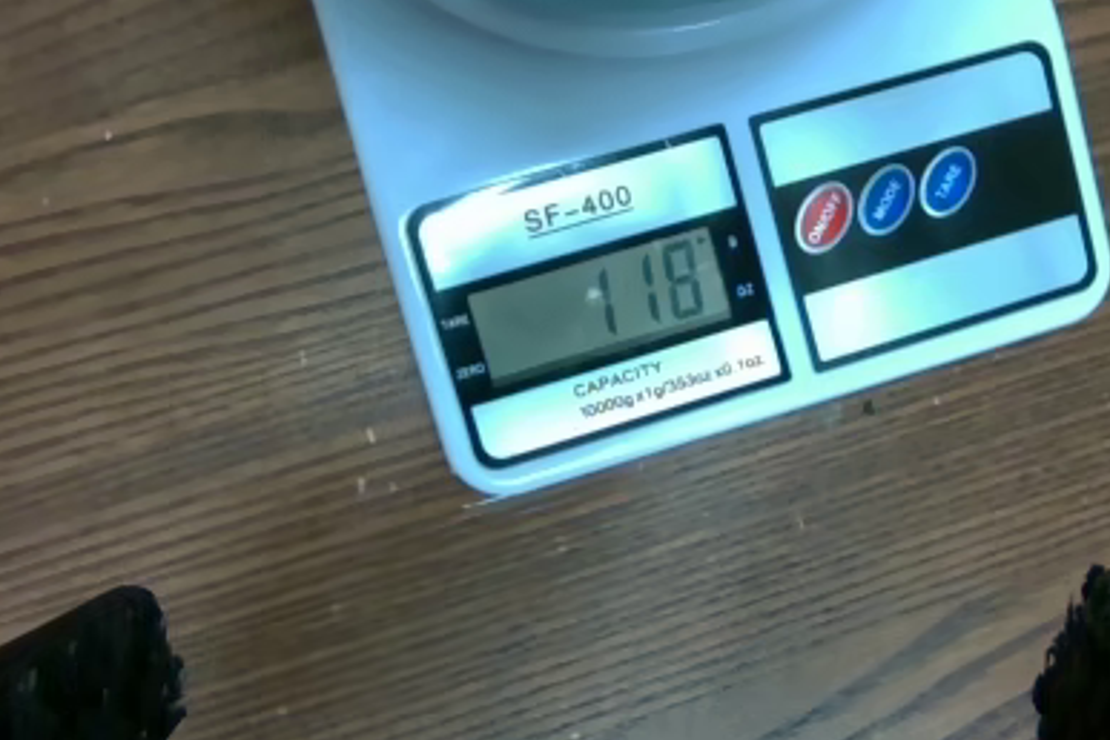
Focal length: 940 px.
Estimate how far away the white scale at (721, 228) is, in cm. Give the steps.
Physical size ≈ 15.2 cm
Opposite edges: (367, 194), (1052, 2)
Size in pixels = √((1052 − 367)² + (194 − 2)²) = 711 px
Depth = focal length × physical size ÷ size in pixels = 940 × 15.2 ÷ 711 = 20.1 cm
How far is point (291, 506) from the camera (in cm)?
20.4
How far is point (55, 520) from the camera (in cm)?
19.9
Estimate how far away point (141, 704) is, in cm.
9.1
